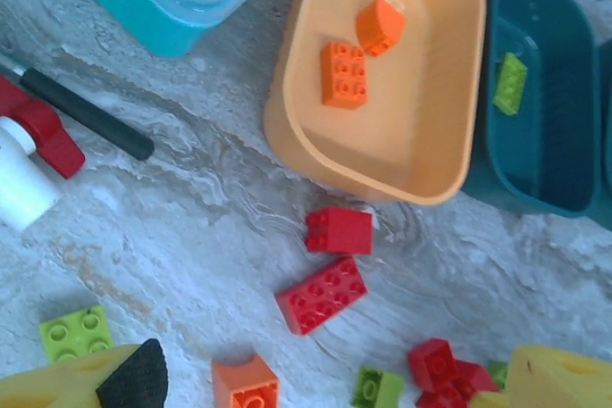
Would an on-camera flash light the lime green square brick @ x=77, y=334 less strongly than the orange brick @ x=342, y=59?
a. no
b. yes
a. no
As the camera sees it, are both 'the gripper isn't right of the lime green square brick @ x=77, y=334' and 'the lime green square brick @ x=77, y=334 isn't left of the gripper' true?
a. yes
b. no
b. no
